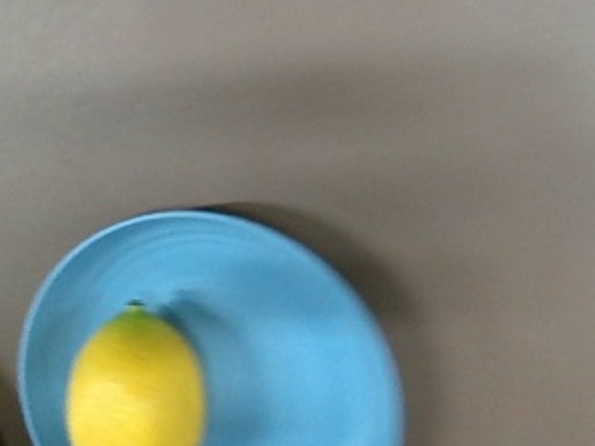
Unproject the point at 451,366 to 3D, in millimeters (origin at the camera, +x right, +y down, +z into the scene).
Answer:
(76, 70, 378)

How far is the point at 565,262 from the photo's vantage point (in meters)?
0.350

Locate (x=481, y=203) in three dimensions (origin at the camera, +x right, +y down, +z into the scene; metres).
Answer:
(0.086, -0.009, 0.354)

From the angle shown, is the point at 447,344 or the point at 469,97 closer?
the point at 469,97

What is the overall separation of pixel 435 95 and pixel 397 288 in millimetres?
95

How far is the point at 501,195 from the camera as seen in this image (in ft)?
1.151

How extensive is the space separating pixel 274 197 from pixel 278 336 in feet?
0.228

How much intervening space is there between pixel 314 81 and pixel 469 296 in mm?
125

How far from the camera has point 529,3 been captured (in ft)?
1.073

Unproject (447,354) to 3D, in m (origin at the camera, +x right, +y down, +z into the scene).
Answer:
(0.074, 0.064, 0.377)

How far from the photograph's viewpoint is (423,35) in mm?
343

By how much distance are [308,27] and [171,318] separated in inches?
6.35

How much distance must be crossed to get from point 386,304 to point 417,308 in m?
0.015

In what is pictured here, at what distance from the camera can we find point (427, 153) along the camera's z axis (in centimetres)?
35.6

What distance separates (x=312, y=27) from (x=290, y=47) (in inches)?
0.56

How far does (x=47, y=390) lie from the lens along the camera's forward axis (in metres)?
0.421

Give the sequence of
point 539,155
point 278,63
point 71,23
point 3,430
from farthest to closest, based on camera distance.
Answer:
point 3,430 → point 71,23 → point 278,63 → point 539,155

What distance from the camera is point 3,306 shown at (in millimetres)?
441

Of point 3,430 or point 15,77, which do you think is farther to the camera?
point 3,430

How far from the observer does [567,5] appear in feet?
1.060

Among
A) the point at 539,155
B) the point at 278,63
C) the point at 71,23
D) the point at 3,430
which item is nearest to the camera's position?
the point at 539,155

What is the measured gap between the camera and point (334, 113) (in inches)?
14.32

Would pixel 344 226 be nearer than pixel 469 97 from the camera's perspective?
No
